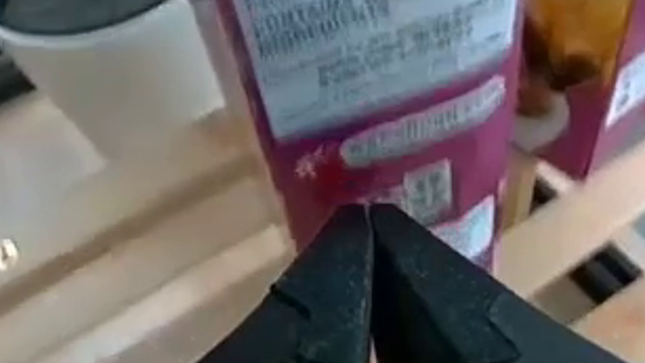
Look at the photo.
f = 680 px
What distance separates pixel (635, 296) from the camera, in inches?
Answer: It's about 6.1 inches away.
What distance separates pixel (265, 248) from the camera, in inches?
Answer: It's about 6.9 inches away.
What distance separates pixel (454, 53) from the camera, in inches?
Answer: It's about 3.7 inches away.
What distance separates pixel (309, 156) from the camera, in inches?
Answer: It's about 3.9 inches away.
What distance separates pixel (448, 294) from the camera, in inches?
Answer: It's about 3.0 inches away.
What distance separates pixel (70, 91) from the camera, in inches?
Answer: It's about 12.3 inches away.
